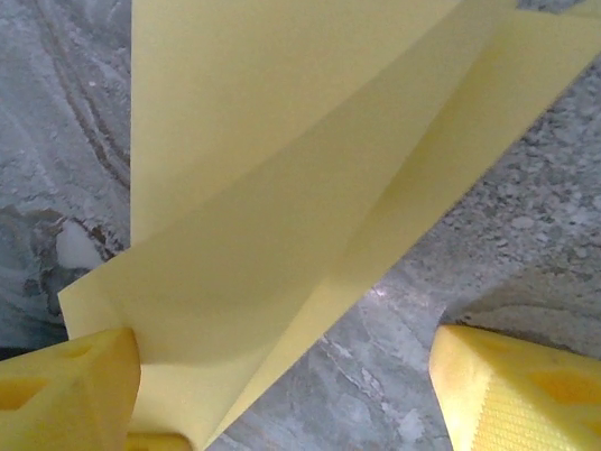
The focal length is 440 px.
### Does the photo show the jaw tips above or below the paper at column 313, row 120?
The jaw tips appear below the paper at column 313, row 120 in the photo.

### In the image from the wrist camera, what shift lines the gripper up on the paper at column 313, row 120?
That's 5 millimetres right and 45 millimetres up.

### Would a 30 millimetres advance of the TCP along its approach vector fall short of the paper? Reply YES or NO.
NO

